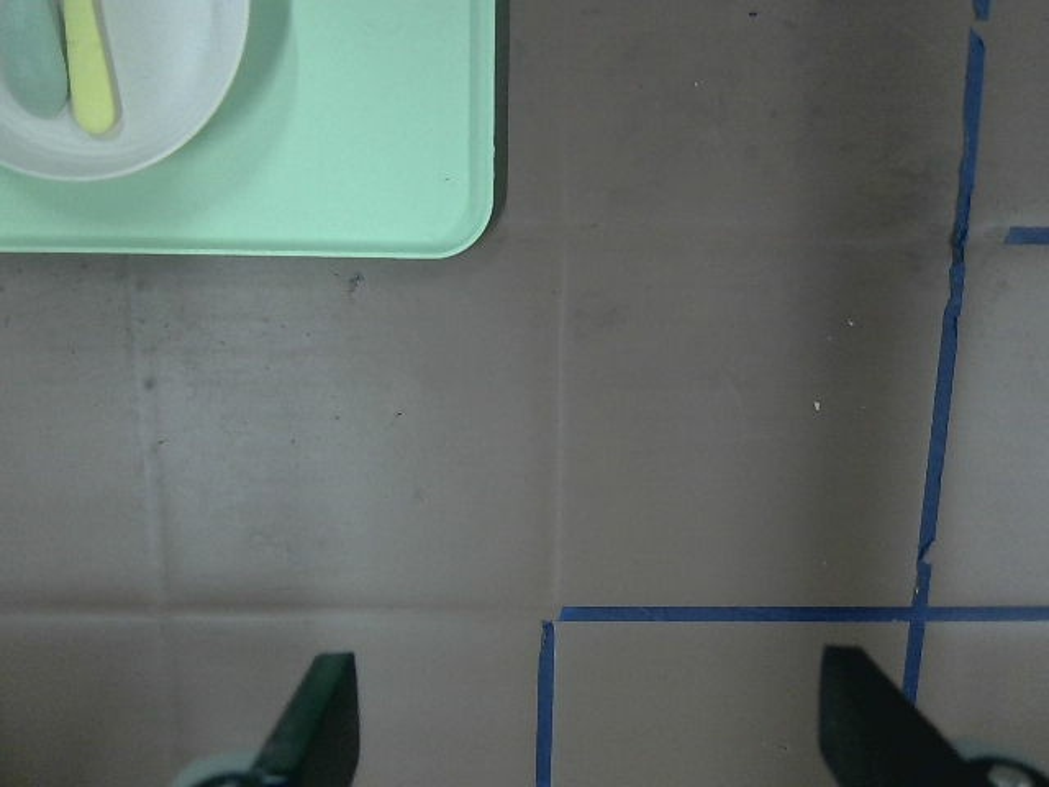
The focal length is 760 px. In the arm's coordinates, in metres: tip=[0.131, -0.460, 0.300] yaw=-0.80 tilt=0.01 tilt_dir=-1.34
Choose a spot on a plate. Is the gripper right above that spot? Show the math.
Plate: at (176, 50)
Spot straight below the gripper: (545, 431)
Offset right in the image: about -0.200 m
Offset up in the image: about 0.221 m
Image right, in the arm's axes = (cos(yaw), sin(yaw)) = (cos(-0.80), sin(-0.80)) = (0.697, -0.717)
Image up, in the arm's axes = (-sin(yaw), cos(yaw)) = (0.717, 0.697)
Move = offset right * image right + offset up * image up = -0.200 * (0.697, -0.717) + 0.221 * (0.717, 0.697) = (0.019, 0.297) m
New position = tip + move = (0.131, -0.460) + (0.019, 0.297) = (0.150, -0.163) m
Length of the move = sqrt(0.019^2 + 0.297^2) = 0.298 m
Lined up (within 0.02 m)? 0.298 >= 0.02, so no
